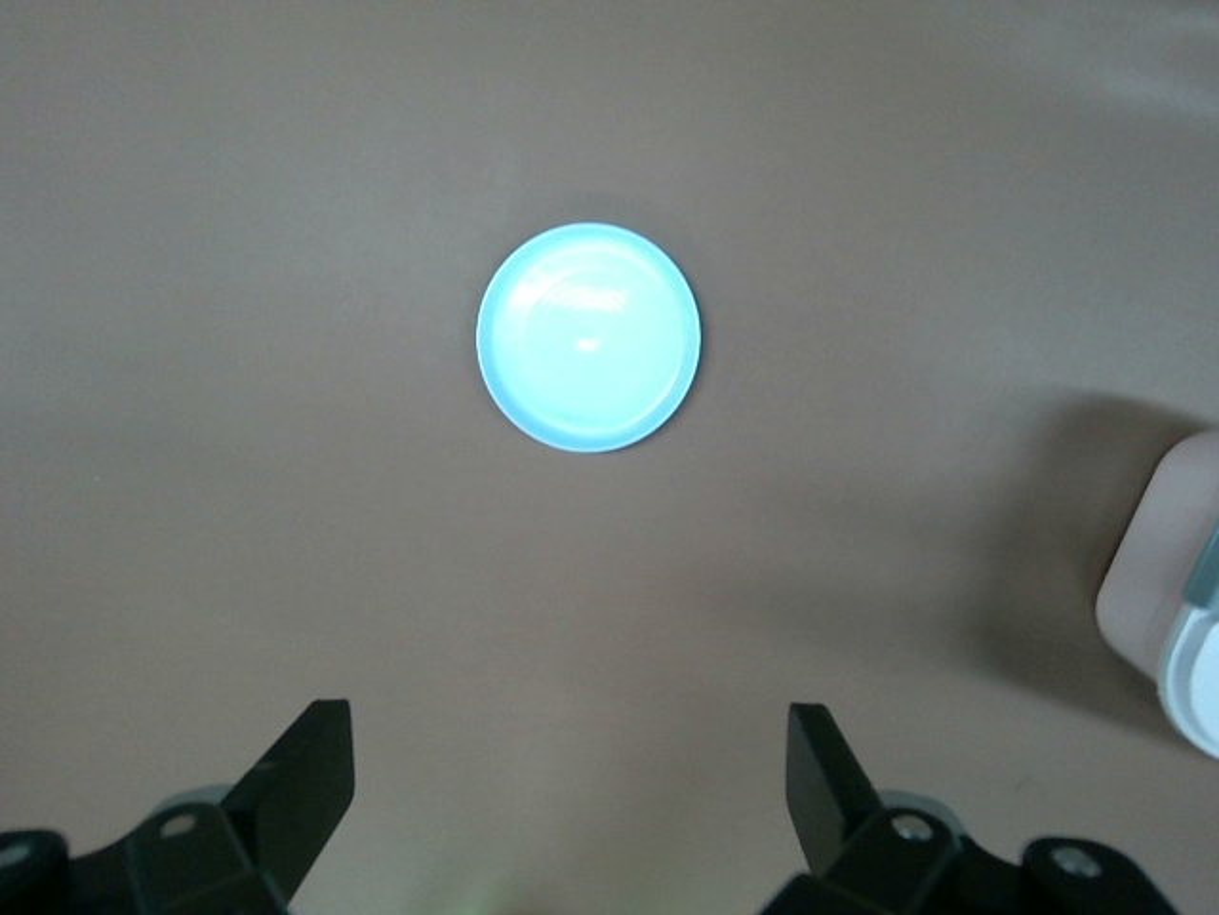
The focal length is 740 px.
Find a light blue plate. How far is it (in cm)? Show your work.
Position in the image: (591, 334)
Edge pixels: (588, 223), (588, 450)
Span in the image = 450 - 223 = 227 px
Physical span ~ 18.5 cm
Distance = focal length * physical span / span in the image = 740 * 18.5 / 227 = 60.3 cm
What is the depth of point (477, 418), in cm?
64.3
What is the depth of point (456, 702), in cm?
68.0
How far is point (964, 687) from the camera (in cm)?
63.3
